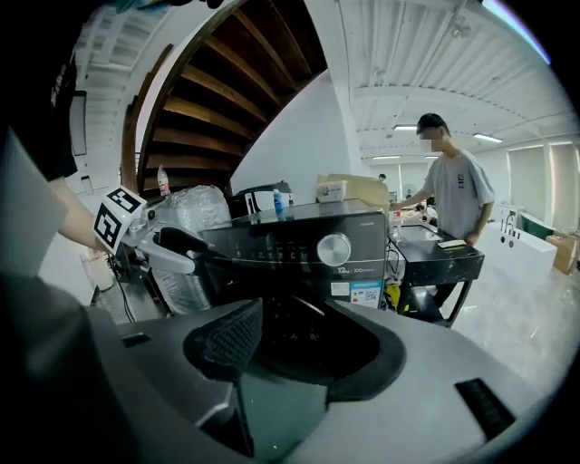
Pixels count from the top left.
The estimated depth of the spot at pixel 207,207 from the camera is 79 cm.
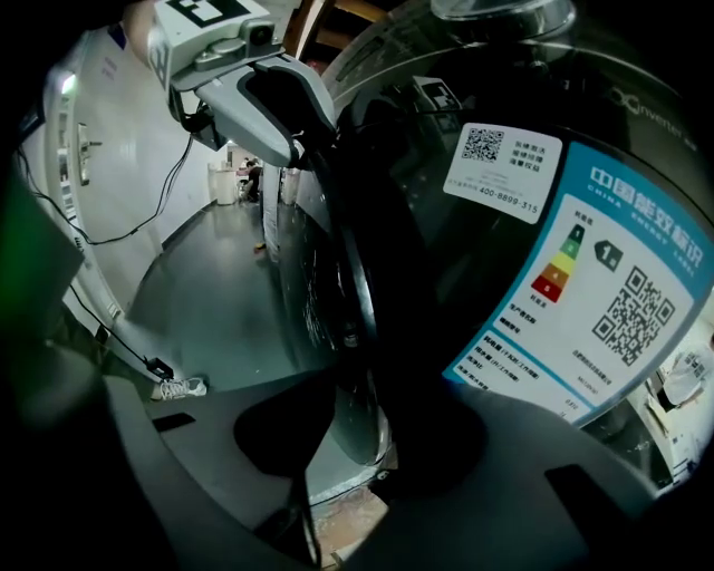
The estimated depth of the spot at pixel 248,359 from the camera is 60 cm.
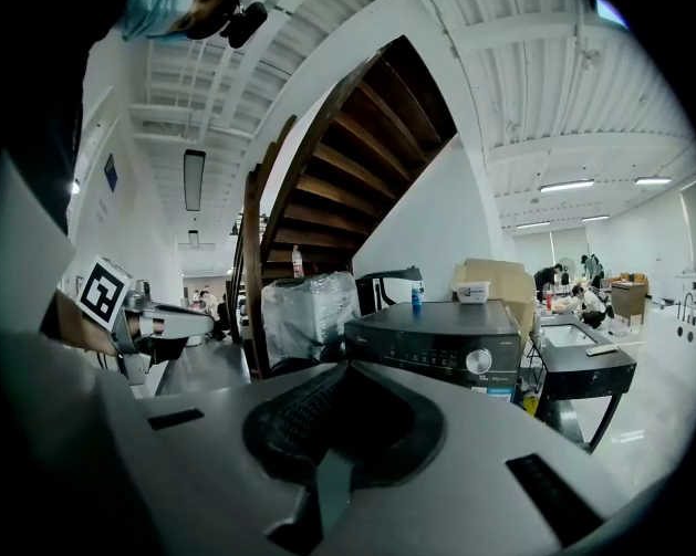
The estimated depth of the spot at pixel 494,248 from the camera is 135 cm.
